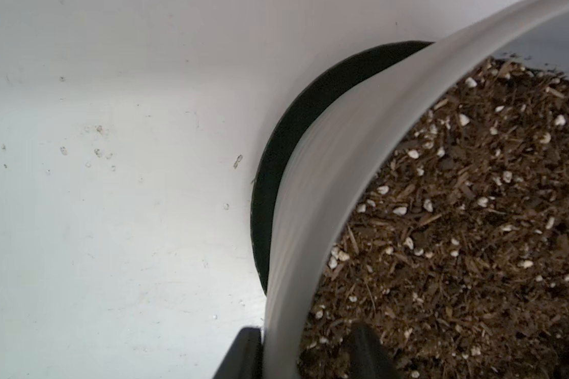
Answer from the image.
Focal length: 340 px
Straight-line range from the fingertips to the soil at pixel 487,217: 89mm.
